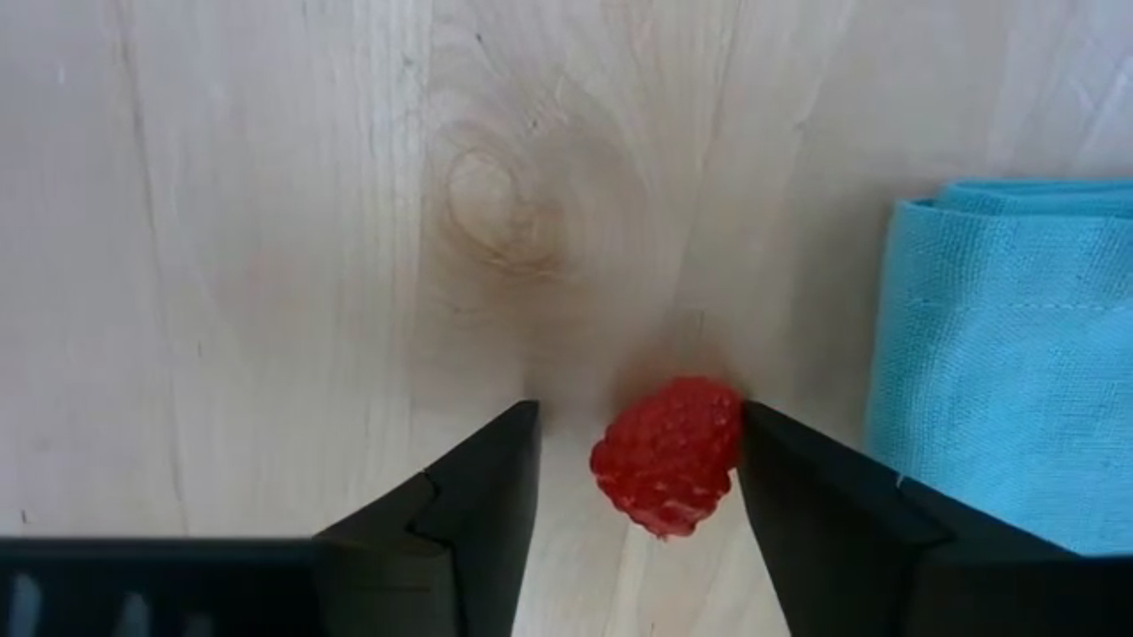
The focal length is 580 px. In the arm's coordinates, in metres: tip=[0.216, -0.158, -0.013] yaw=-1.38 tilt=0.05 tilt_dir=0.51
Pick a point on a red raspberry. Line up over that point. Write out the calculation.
Red raspberry: pixel (668, 453)
Where the gripper would land: (624, 423)
Offset right in the image ≈ 0.007 m
Offset up in the image ≈ 0.001 m
Image right, in the arm's axes = (cos(yaw), sin(yaw)) = (cos(-1.38), sin(-1.38)) = (0.190, -0.982)
Image up, in the arm's axes = (-sin(yaw), cos(yaw)) = (0.982, 0.190)
Move = offset right × image right + offset up × image up = 0.007 × (0.190, -0.982) + 0.001 × (0.982, 0.190) = (0.002, -0.007) m
New position = tip + move = (0.216, -0.158) + (0.002, -0.007) = (0.218, -0.165) m
Distance to move = √(0.002² + (-0.007)²) = 0.007 m
Lined up already (within 0.02 m)? 0.007 < 0.02, so yes
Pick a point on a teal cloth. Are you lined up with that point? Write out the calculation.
Teal cloth: pixel (1001, 361)
Where the gripper would land: (624, 423)
Offset right in the image ≈ 0.060 m
Offset up in the image ≈ 0.018 m
Image right, in the arm's axes = (cos(yaw), sin(yaw)) = (cos(-1.38), sin(-1.38)) = (0.190, -0.982)
Image up, in the arm's axes = (-sin(yaw), cos(yaw)) = (0.982, 0.190)
Move = offset right × image right + offset up × image up = 0.060 × (0.190, -0.982) + 0.018 × (0.982, 0.190) = (0.029, -0.056) m
New position = tip + move = (0.216, -0.158) + (0.029, -0.056) = (0.245, -0.214) m
Distance to move = √(0.029² + (-0.056)²) = 0.063 m
Lined up (within 0.02 m)? 0.063 ≥ 0.02, so no
